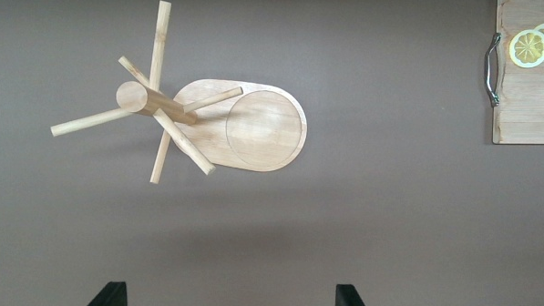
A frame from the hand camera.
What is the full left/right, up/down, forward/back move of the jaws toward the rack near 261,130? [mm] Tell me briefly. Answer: It needs 20 millimeters to the right, 69 millimeters up and 406 millimeters forward.
